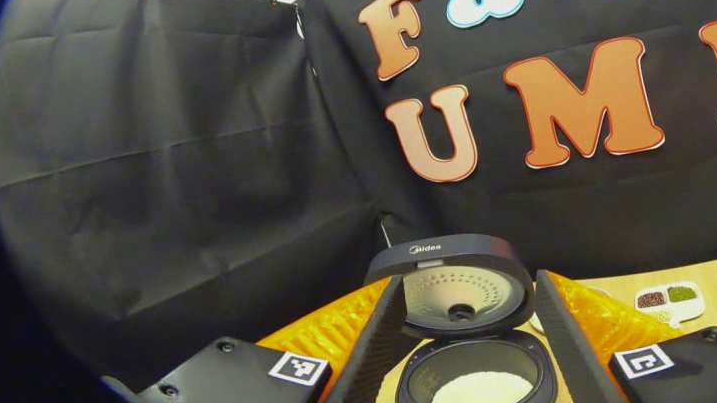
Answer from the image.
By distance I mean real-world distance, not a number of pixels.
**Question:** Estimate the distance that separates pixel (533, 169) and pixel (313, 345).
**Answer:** about 79.7 centimeters

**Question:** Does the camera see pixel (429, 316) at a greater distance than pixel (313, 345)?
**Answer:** yes

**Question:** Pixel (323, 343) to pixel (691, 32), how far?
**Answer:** about 83.6 centimeters

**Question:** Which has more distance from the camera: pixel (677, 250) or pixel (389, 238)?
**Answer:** pixel (389, 238)

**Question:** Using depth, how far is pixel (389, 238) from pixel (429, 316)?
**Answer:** about 80.9 centimeters

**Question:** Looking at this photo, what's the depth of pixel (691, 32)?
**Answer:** about 29.0 centimeters

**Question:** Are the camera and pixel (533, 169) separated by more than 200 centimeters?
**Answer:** no

